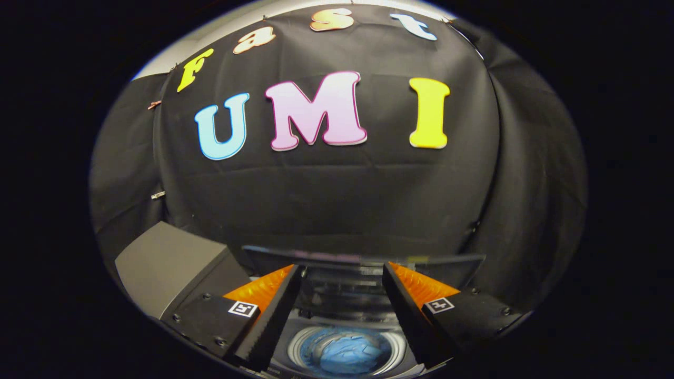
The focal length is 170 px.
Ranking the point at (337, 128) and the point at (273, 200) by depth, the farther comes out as the point at (273, 200).
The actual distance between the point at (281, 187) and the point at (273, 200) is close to 0.091 m.
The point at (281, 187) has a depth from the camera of 0.681 m.
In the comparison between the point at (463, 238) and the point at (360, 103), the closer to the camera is the point at (360, 103).
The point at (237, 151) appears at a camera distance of 0.624 m.
